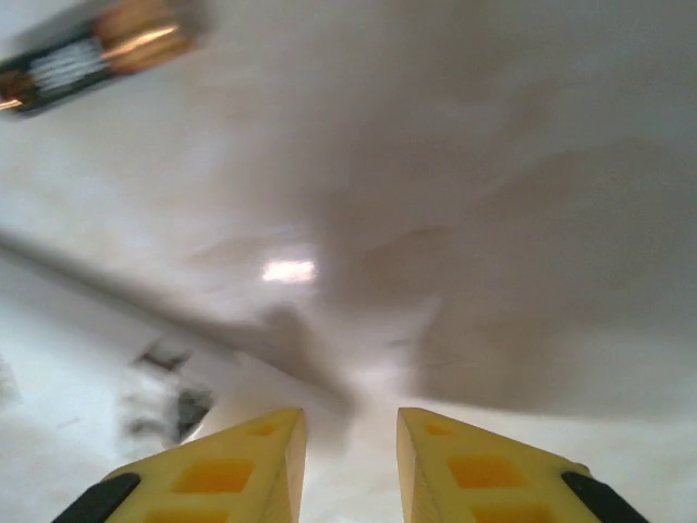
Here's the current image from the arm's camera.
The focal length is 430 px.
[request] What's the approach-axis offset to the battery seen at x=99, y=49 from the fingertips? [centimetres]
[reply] roughly 0.6 centimetres
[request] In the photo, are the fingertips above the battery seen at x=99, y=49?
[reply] no
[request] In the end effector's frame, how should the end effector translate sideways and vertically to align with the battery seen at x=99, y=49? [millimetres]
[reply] left by 40 millimetres / up by 74 millimetres
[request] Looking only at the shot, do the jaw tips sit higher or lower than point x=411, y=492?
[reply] higher
